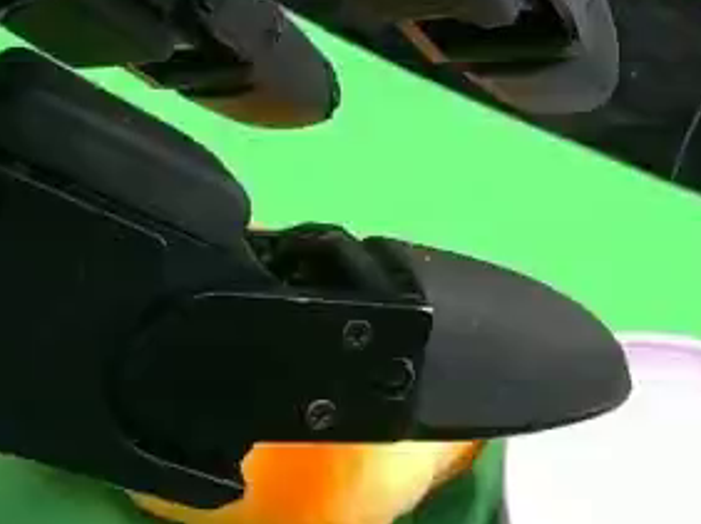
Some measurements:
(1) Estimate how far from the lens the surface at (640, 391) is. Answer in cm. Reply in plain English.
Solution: The surface at (640, 391) sits 27.8 cm from the camera.
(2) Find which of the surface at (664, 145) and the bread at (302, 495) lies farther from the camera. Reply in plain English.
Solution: In this photo, of the surface at (664, 145) and the bread at (302, 495), the more distant one is the surface at (664, 145).
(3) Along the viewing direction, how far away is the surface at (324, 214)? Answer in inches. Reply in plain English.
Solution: The distance between the lens and the surface at (324, 214) is 13.5 in.
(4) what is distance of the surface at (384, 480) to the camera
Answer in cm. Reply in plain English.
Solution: The surface at (384, 480) appears at a camera distance of 19.3 cm.
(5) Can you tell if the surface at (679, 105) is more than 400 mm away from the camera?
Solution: Yes
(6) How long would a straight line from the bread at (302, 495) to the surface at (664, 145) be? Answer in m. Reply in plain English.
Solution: Going straight from the bread at (302, 495) to the surface at (664, 145) covers 0.769 m.
